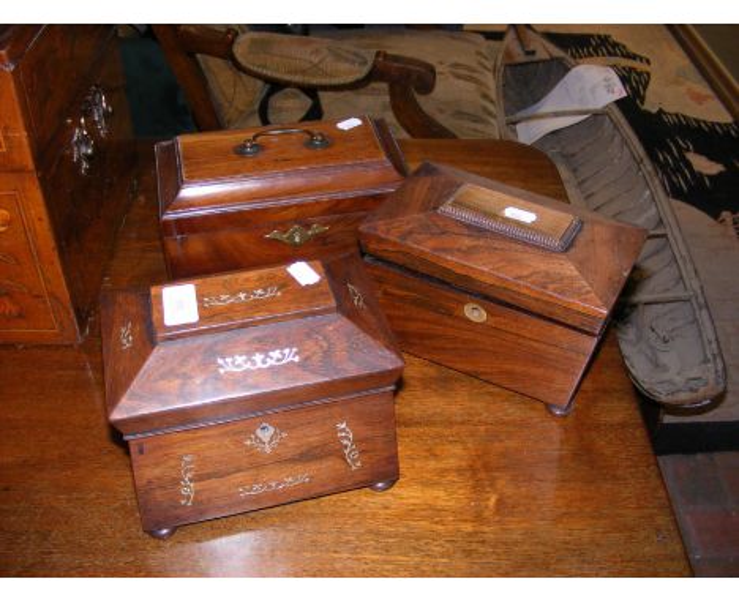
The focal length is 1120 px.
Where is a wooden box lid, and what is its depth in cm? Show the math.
Location: (243, 344)
Opposite edges: (105, 367), (382, 322)
Apparent size = √((382 - 105)² + (367 - 322)²) = 281 px
Physical size ≈ 22.4 cm
Distance from the camera = focal length × physical size / apparent size = 1120 × 22.4 / 281 = 89.3 cm
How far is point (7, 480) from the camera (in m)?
0.973
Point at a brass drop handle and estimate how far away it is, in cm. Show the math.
Location: (277, 131)
Opposite edges: (234, 147), (327, 136)
Apparent size = √((327 - 234)² + (147 - 136)²) = 94 px
Physical size ≈ 9.2 cm
Distance from the camera = focal length × physical size / apparent size = 1120 × 9.2 / 94 = 109.6 cm
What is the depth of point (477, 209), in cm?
102.5
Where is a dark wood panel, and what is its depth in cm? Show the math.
Location: (262, 461)
Opposite edges: (136, 490), (392, 433)
Apparent size = √((392 - 136)² + (490 - 433)²) = 262 px
Physical size ≈ 21.5 cm
Distance from the camera = focal length × physical size / apparent size = 1120 × 21.5 / 262 = 91.9 cm
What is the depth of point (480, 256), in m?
0.986
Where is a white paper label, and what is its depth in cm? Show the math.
Location: (572, 98)
Opposite edges: (517, 133), (615, 73)
Apparent size = √((615 - 517)² + (133 - 73)²) = 115 px
Physical size ≈ 16.2 cm
Distance from the camera = focal length × physical size / apparent size = 1120 × 16.2 / 115 = 157.8 cm
